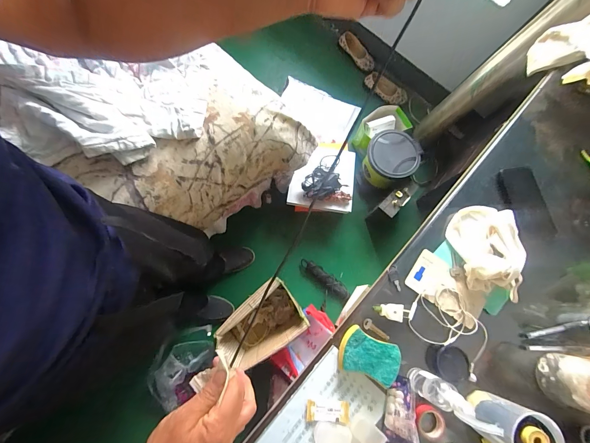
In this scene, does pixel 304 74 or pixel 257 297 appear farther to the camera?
pixel 304 74

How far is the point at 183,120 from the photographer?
2.379 ft

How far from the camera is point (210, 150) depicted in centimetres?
78.0

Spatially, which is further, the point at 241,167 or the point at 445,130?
the point at 445,130

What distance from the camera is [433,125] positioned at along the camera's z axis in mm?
1512

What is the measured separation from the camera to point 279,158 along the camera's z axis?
0.98 m

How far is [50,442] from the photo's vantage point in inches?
40.33

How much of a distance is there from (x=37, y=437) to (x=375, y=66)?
2251 mm

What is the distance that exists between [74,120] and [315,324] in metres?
1.03

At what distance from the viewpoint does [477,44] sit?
125.9 centimetres

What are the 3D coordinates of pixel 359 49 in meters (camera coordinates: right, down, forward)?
(0.375, -0.998, 1.685)

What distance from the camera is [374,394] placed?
534 mm

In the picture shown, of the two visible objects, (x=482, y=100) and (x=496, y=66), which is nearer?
(x=496, y=66)

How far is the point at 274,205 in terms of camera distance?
1432mm

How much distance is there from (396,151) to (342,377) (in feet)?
3.36

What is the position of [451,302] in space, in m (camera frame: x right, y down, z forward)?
(0.308, 0.159, 0.571)

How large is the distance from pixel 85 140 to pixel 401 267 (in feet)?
2.37

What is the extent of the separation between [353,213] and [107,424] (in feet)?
4.42

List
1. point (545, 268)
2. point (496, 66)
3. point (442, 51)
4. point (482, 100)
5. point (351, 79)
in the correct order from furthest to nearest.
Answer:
point (351, 79), point (442, 51), point (482, 100), point (496, 66), point (545, 268)

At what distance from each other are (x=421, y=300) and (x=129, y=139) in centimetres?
72.2

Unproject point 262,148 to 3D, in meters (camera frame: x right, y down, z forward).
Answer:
(-0.099, -0.220, 0.877)

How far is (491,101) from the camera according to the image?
1.22 metres

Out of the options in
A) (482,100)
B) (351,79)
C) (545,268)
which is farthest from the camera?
(351,79)
